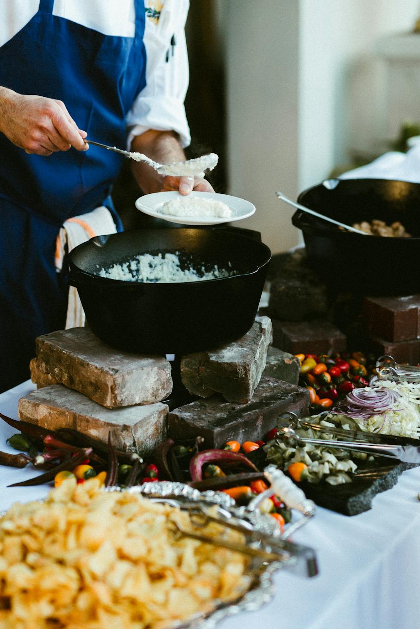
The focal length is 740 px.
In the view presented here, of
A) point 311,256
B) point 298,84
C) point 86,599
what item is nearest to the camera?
point 86,599

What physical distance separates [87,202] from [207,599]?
5.06 feet

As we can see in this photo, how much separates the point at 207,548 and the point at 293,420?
0.51m

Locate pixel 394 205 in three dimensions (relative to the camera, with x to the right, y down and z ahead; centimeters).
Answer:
(55, -33, 220)

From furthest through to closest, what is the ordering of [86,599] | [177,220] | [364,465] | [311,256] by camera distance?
[311,256]
[177,220]
[364,465]
[86,599]

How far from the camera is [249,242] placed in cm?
166

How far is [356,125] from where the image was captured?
5.22 metres

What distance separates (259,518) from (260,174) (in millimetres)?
4034

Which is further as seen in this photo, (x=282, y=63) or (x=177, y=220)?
(x=282, y=63)

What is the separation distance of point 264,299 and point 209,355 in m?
0.84

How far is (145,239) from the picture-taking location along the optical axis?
1742 mm

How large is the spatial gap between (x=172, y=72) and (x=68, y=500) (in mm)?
1624

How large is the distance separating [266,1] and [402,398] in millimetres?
3676

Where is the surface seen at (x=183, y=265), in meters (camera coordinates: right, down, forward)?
(-0.06, -0.12, 1.74)

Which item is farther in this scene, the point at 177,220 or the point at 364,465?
the point at 177,220

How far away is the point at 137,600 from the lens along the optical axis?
0.82 metres

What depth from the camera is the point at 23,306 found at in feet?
7.00

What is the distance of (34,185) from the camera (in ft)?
6.62

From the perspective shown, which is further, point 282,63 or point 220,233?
point 282,63

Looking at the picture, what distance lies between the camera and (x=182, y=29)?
2.37 m

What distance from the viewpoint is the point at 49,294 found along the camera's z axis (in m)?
2.17

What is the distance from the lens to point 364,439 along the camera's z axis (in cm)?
130

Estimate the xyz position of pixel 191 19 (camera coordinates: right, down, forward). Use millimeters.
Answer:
(-137, -2131, 5313)
